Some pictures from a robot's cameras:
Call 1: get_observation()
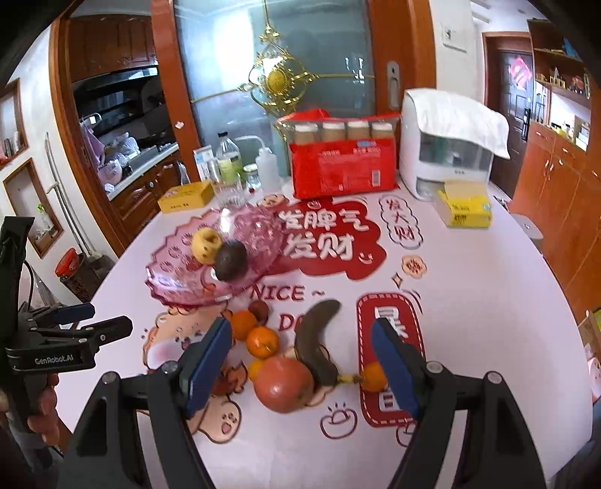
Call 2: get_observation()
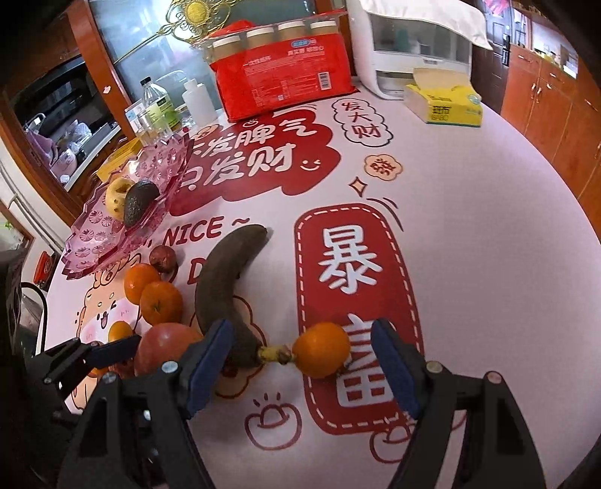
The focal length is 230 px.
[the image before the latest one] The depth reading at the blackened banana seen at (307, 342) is 11 inches.
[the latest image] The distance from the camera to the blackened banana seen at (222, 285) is 7 inches.
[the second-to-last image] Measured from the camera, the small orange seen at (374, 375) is 9 inches away.
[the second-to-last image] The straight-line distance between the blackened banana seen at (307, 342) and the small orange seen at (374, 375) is 4 inches.
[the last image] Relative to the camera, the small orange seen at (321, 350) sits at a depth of 5 inches.
